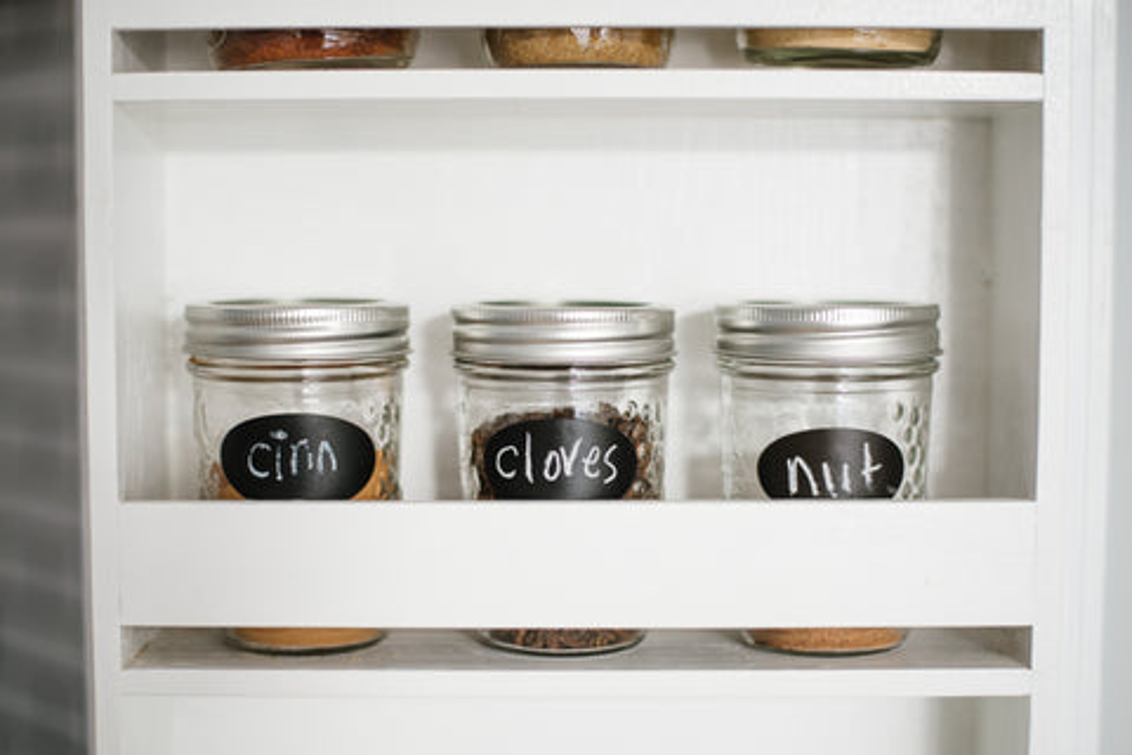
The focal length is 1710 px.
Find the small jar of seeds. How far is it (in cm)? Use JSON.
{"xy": [562, 416], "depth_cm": 52.8}
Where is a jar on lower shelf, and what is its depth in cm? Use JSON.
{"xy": [826, 418], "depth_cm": 53.4}
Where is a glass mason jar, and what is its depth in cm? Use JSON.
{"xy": [298, 414], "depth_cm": 51.9}
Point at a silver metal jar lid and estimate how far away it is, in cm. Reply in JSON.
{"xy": [828, 333], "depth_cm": 52.2}
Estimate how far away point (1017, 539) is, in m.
0.508
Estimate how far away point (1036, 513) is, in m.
0.508
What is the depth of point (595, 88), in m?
0.503
